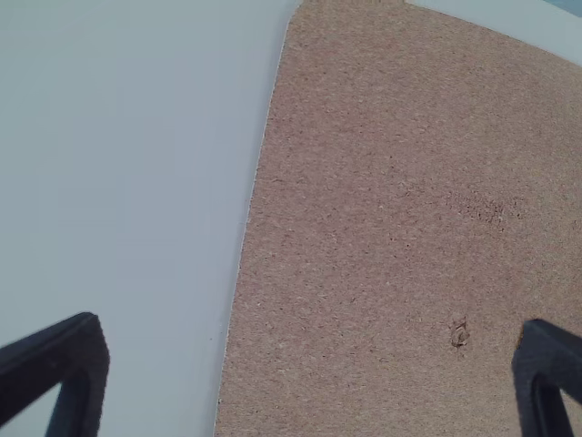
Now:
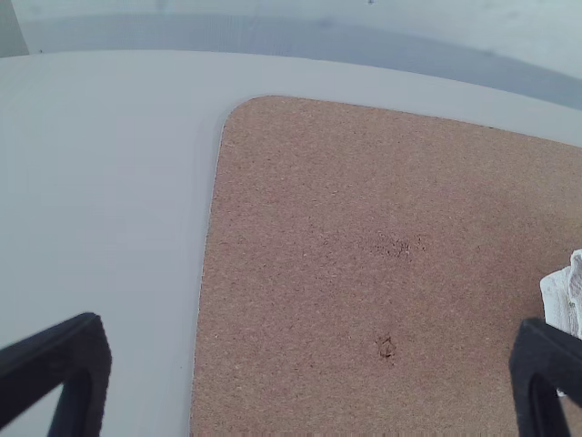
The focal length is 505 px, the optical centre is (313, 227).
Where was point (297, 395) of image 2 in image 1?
[349, 385]
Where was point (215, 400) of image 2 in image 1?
[249, 384]
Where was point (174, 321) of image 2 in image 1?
[204, 281]
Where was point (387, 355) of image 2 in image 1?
[459, 344]
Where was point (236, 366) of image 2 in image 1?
[281, 344]
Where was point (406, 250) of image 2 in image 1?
[500, 216]
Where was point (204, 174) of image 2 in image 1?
[258, 83]
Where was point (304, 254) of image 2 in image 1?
[379, 206]
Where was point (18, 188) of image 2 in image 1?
[14, 93]
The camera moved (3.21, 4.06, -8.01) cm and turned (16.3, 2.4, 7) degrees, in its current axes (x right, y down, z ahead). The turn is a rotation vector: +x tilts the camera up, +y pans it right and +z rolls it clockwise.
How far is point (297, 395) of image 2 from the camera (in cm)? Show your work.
Match in image 1: (349, 385)
Lens distortion: too large to triangulate
Depth by eye ≈ 29.4 cm
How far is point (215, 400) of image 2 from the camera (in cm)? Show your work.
Match in image 1: (249, 384)
Lens distortion: too large to triangulate
Depth by eye ≈ 28.5 cm
